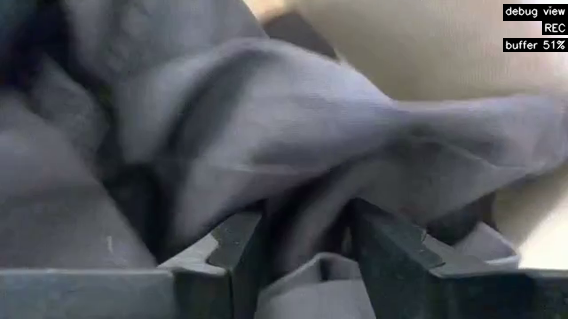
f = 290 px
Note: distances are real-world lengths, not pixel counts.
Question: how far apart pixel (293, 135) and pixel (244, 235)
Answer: About 32 millimetres.

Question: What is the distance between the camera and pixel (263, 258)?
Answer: About 93 millimetres.

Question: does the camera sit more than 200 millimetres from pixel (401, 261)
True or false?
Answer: False.

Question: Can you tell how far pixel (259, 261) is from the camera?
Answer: About 84 millimetres.

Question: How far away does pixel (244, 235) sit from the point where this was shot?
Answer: About 72 millimetres.

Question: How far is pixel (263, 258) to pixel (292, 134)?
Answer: About 41 millimetres.

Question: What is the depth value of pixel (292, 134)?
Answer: About 86 millimetres.

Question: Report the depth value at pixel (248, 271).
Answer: About 71 millimetres.

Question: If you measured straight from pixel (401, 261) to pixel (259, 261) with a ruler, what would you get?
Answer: About 39 millimetres.

